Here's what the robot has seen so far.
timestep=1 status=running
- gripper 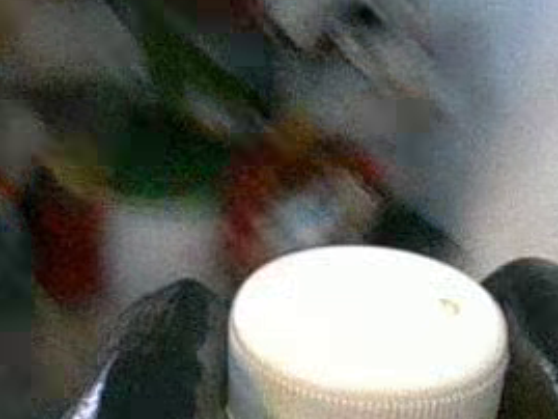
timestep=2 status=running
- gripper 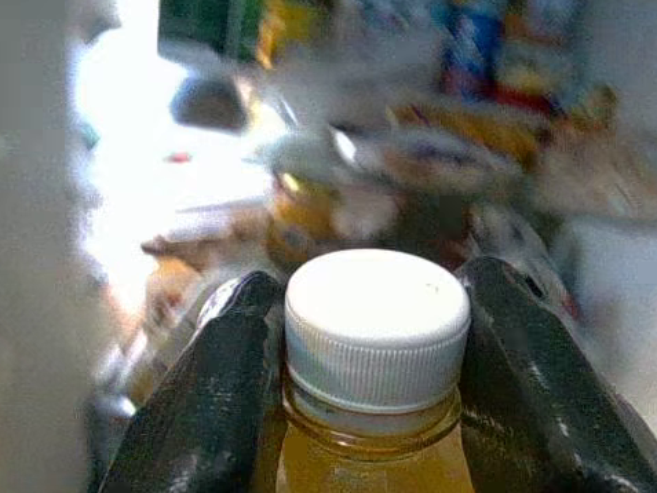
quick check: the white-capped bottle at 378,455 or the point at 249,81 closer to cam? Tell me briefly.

the white-capped bottle at 378,455

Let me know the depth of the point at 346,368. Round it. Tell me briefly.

The point at 346,368 sits about 0.07 meters away.

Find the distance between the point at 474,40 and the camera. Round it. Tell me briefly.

0.63 meters.

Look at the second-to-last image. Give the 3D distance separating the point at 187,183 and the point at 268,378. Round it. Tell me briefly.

It comes to 0.44 meters.

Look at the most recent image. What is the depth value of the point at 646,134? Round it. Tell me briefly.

I'd say 0.51 meters.

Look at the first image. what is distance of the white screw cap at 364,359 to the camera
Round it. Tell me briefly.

The camera is 0.07 meters from the white screw cap at 364,359.

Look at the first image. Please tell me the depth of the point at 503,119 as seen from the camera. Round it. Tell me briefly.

Close to 0.54 meters.

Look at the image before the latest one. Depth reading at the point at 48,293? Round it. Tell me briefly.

It's about 0.49 meters away.

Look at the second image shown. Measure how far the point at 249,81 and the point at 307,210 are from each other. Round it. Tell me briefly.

Looks like 0.15 meters.

